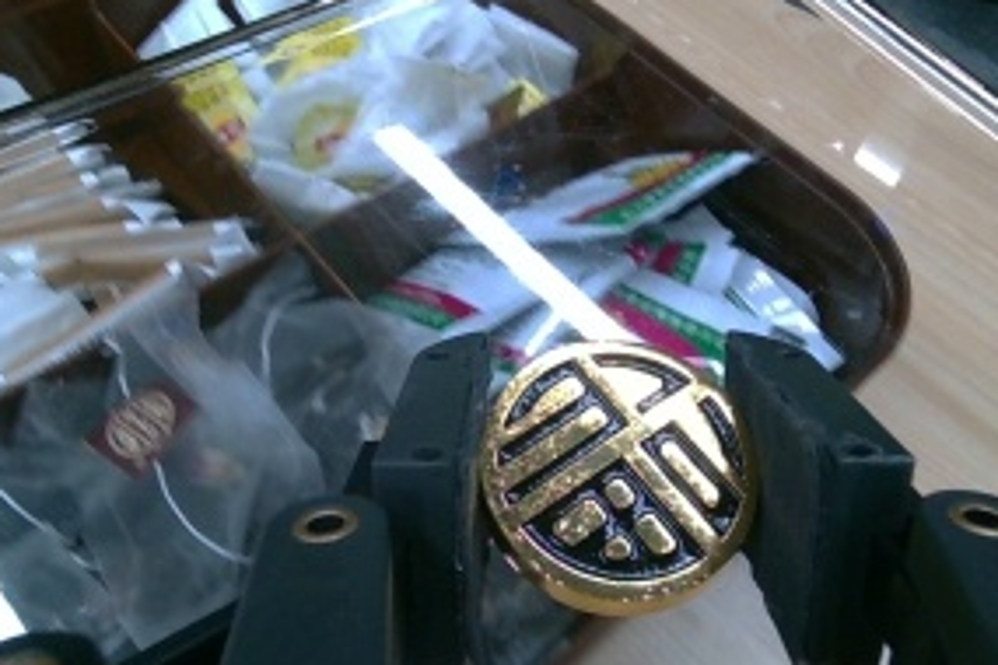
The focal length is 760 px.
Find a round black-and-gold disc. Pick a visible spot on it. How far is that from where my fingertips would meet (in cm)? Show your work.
Where the fingertips would meet: at (601, 383), depth ≈ 11.2 cm
Round black-and-gold disc: at (618, 488), depth ≈ 8.8 cm
Forward = object depth - fingertip depth = 8.8 - 11.2 = -2.4 cm
Right of the fingertips ≈ 0.0 cm
Down from the fingertips ≈ 1.1 cm
Distance = sqrt(forward^2 + right^2 + down^2) = sqrt((-2.4)^2 + 0.0^2 + 1.1^2) = 2.6 cm
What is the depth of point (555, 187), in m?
0.245
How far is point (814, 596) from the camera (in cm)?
7.5
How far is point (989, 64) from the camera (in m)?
1.441
